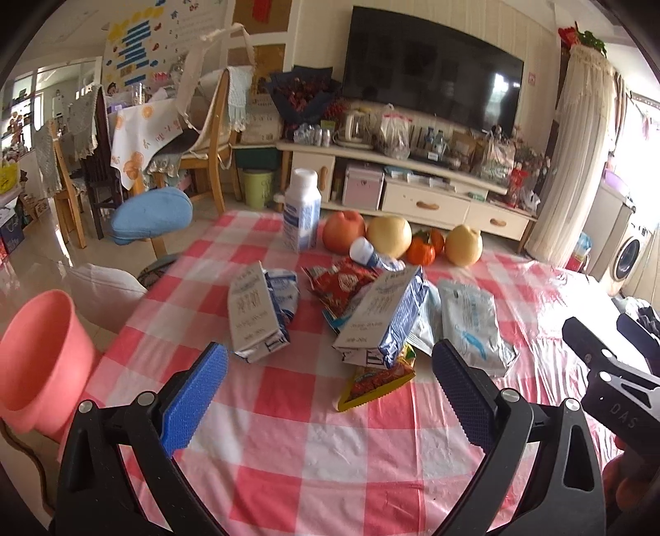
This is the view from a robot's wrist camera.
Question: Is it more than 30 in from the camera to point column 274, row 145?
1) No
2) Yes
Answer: 2

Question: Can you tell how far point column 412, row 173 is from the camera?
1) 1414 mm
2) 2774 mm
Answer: 1

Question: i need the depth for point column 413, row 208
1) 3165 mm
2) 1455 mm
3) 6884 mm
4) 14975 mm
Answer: 2

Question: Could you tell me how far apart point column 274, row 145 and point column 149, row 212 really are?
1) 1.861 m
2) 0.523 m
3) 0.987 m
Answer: 3

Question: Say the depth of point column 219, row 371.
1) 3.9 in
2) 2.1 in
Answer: 1

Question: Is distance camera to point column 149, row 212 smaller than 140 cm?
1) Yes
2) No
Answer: 1

